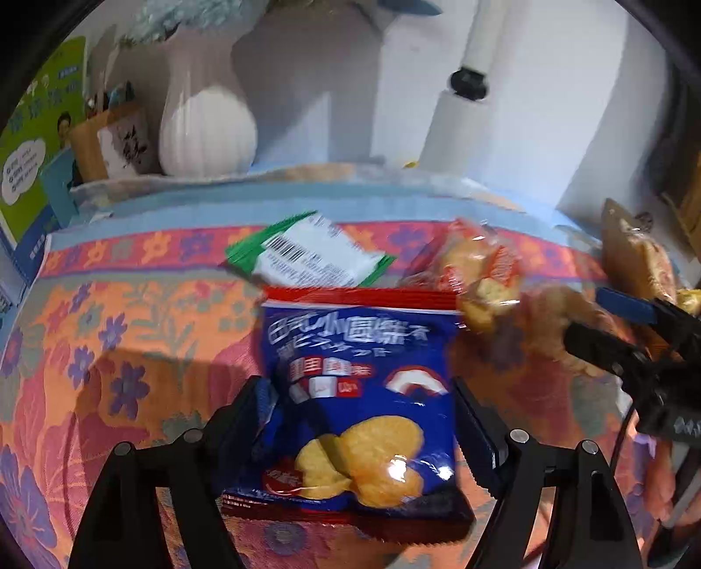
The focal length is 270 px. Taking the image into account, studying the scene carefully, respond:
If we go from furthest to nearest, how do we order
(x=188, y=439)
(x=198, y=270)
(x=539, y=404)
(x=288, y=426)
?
(x=198, y=270)
(x=539, y=404)
(x=288, y=426)
(x=188, y=439)

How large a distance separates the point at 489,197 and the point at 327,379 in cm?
23.6

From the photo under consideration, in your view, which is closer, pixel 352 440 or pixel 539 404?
pixel 352 440

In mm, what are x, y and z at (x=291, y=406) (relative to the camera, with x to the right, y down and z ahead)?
(-22, 36, 93)

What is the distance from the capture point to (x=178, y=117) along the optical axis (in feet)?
0.457

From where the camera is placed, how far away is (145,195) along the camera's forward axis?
0.593 ft

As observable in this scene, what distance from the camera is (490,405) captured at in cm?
12.6

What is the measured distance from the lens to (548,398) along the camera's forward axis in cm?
13.1

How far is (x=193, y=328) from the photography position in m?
0.131

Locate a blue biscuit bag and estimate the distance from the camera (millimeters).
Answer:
(359, 394), 90 millimeters

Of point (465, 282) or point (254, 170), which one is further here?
point (254, 170)

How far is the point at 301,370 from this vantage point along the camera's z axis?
9.7cm

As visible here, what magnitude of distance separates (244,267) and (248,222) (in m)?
0.056

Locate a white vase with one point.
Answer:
(206,131)

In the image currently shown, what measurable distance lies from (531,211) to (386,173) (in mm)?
234

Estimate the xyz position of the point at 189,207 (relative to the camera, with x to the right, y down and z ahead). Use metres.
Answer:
(-0.132, -0.081, 0.179)

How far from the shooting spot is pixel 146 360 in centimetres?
11.4

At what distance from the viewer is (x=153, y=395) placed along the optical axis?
10.5 centimetres

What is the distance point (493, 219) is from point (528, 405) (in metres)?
0.147
